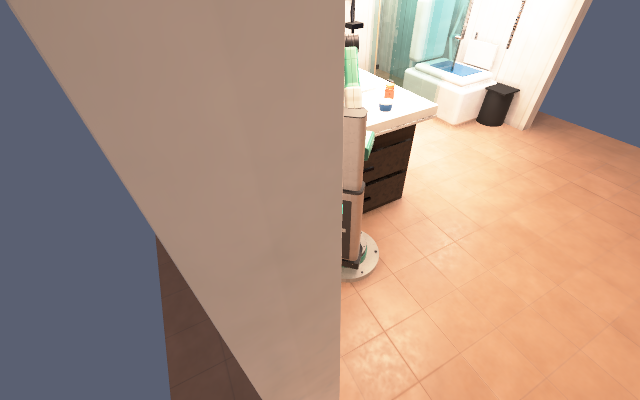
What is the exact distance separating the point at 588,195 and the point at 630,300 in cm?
109.1

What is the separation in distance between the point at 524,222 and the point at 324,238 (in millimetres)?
2632

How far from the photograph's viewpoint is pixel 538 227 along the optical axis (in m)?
2.264

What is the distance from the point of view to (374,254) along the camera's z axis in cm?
207.7

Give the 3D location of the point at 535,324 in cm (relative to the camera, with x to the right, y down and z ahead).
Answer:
(129.9, 75.1, 169.6)

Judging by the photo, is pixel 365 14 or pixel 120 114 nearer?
pixel 120 114

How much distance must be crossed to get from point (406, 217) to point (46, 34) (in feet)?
8.061

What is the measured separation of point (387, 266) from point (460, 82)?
8.197 feet

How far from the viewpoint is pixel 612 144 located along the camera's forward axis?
122.54 inches

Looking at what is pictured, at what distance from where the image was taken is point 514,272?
6.455 ft

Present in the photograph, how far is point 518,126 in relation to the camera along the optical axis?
3434 mm

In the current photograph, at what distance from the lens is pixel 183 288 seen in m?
1.983

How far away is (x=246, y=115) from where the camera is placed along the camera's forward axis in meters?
0.174

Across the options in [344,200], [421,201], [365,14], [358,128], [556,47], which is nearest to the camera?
[358,128]

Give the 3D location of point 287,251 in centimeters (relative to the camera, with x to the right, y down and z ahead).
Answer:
(-3.1, 4.9, 26.9)

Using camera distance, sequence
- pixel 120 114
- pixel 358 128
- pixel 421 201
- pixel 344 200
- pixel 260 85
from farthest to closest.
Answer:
pixel 421 201 → pixel 344 200 → pixel 358 128 → pixel 260 85 → pixel 120 114

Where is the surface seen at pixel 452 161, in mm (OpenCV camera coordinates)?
(1412, -410, 2998)

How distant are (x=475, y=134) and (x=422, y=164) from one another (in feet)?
3.239

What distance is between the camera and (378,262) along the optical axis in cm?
207.7

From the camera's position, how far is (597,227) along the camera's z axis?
7.344ft

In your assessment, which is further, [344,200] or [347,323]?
[347,323]

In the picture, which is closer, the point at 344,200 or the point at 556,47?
the point at 344,200

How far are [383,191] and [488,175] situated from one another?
1.239m
